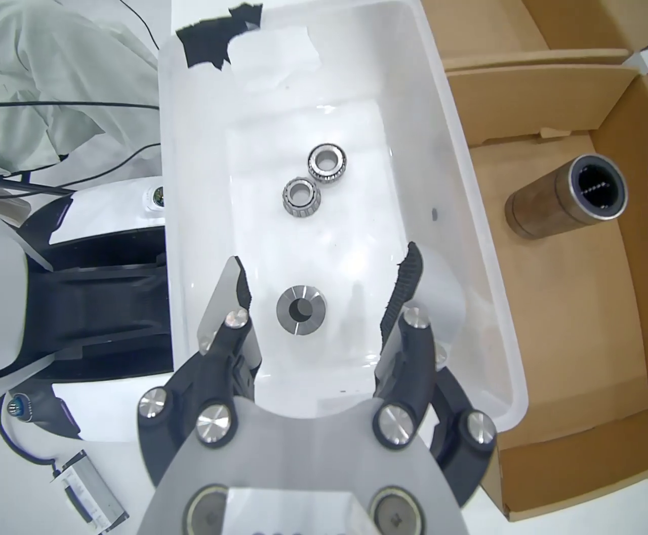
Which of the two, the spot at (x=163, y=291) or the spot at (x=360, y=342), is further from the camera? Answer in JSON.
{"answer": "spot at (x=163, y=291)"}
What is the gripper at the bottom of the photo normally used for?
It is normally used for grasping and picking up objects.
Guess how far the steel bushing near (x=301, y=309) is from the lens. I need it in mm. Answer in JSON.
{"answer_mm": 206}
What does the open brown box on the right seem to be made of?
It seems to be made of cardboard.
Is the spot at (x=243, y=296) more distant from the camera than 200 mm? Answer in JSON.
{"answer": false}
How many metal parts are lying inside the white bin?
Three
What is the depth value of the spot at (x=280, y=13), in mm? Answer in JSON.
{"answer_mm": 164}
